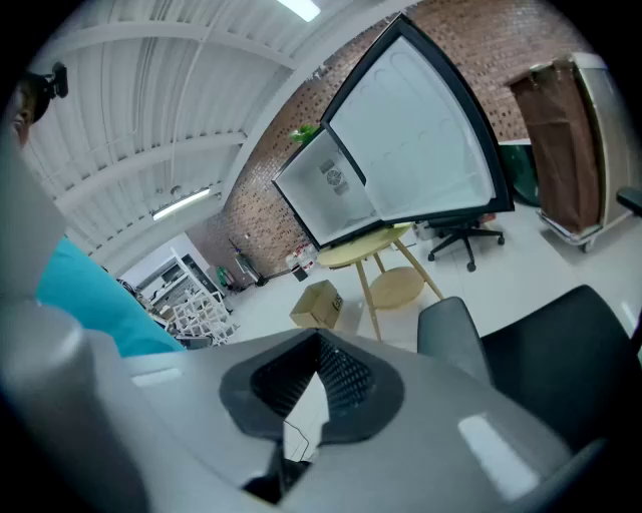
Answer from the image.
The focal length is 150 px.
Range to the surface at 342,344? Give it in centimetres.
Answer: 8.0 cm
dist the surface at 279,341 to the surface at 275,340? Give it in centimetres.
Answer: 0.3 cm
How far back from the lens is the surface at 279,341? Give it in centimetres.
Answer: 8.2 cm
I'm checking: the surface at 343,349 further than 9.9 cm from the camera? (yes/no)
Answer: No
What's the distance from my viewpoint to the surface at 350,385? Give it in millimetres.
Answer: 67 mm
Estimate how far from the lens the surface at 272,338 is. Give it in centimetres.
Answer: 8.4 cm
